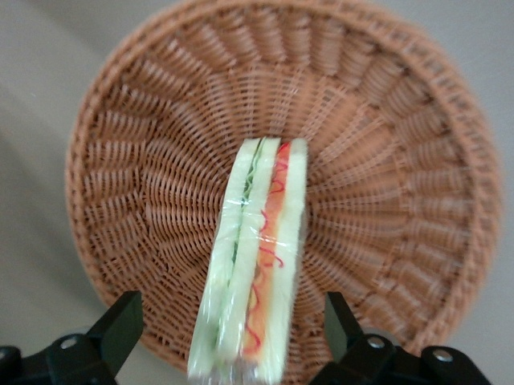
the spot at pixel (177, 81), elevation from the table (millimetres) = 20
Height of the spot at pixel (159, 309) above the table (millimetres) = 31
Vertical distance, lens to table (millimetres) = 248
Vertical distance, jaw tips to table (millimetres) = 108
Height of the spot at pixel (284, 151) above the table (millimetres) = 38
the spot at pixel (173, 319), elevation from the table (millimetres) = 31
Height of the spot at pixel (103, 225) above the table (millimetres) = 37
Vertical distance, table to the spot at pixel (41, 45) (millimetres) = 0
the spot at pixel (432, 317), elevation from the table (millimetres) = 42
